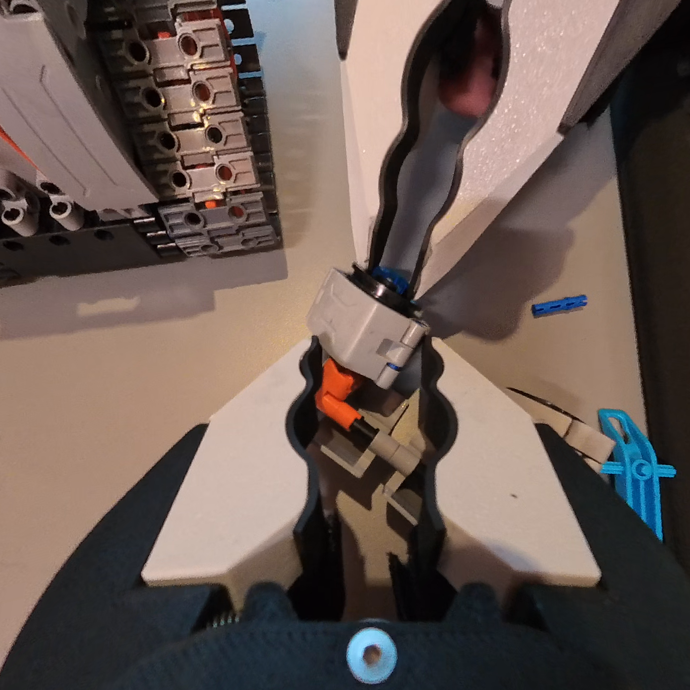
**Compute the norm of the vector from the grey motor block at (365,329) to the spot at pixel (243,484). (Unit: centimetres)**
6.8

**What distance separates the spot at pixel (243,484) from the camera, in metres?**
0.076

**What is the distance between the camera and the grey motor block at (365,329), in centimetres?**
13.0

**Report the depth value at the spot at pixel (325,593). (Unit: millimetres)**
142

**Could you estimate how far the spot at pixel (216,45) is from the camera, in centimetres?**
14.0

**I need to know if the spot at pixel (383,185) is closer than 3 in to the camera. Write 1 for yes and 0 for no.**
0

